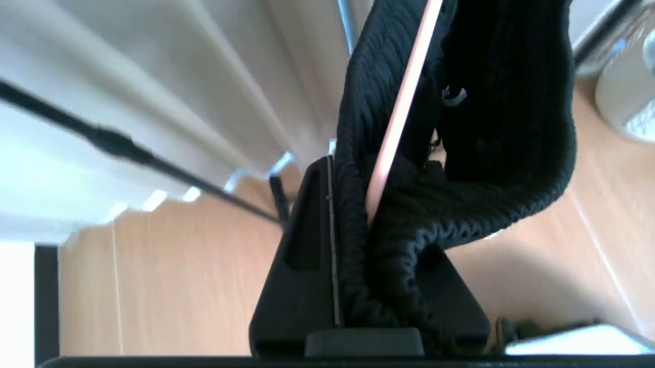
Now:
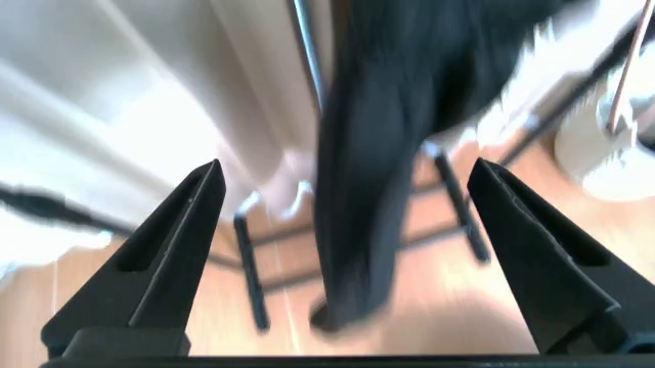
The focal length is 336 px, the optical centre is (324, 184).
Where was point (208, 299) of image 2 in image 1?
[249, 253]
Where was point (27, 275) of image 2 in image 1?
[90, 235]
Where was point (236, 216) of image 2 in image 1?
[271, 175]
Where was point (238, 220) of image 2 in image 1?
[274, 179]
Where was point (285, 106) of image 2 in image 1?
[315, 60]
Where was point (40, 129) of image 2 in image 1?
[99, 88]
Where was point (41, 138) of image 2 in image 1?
[100, 97]
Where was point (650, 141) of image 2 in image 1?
out of view
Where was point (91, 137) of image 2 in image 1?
[141, 96]
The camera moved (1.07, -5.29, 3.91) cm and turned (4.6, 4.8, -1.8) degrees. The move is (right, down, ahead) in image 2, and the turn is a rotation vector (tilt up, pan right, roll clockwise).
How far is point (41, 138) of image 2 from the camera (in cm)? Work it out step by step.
In image 1: (100, 97)
Lens distortion: small
Corrected for the turn = (100, 97) rotated by (-4.6, -4.8, 1.8) degrees = (64, 113)
Shift in y = 113 - 138 = -25 px
Pixels from centre = 113 - 184 = -71 px
Depth = (focal length × move down - pixels from centre × move ahead) / shift = (336 × (-5.29) - (-71) × 3.91) / (-25) = (-1777.44 - (-277.61)) / (-25) = -1499.83 / (-25) = 60.0 cm
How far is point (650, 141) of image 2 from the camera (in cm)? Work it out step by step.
In image 1: out of view, so can't triangulate
Estimated depth ≈ 101.2 cm
